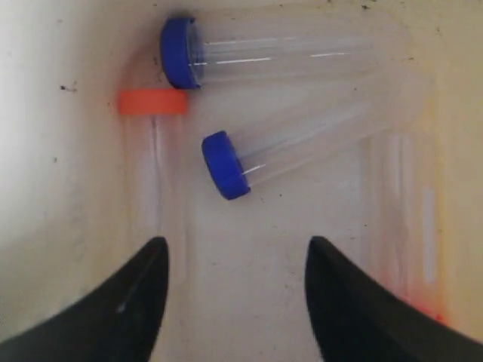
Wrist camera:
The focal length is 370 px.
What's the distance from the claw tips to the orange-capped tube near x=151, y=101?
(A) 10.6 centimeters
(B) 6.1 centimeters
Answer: A
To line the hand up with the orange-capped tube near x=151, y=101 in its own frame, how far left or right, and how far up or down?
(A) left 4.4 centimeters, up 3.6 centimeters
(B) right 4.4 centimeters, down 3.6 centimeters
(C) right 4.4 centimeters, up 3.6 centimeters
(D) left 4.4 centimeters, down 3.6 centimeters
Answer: A
